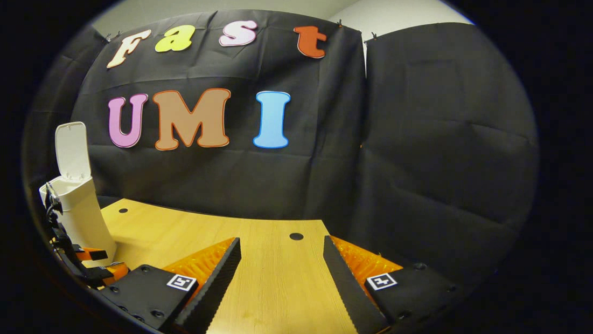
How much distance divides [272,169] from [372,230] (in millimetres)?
581

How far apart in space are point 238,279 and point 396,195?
0.684 meters

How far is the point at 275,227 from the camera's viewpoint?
69.1cm

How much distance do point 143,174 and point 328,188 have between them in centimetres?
92.9

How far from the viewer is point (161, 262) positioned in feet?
1.074

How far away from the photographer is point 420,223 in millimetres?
537

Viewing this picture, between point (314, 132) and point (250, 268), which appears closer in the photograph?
point (250, 268)

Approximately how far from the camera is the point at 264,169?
0.755 metres

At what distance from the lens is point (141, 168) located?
2.038ft

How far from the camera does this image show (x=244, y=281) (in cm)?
35.8

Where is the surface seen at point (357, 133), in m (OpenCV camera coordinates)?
(0.299, -0.189, 0.818)

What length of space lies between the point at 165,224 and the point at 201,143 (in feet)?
1.404

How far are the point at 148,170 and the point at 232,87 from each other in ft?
1.982

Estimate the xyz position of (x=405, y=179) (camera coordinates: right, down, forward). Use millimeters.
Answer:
(451, 52, 631)

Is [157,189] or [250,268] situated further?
[157,189]

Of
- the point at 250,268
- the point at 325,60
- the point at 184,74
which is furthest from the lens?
the point at 325,60

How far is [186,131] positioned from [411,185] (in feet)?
3.195

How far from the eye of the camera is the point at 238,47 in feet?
2.030

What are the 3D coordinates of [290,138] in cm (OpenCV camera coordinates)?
(-2.3, -13.8, 75.9)

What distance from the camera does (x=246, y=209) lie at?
772 millimetres

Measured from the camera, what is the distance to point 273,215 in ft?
2.625

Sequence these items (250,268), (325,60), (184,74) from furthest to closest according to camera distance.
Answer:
(325,60) → (184,74) → (250,268)
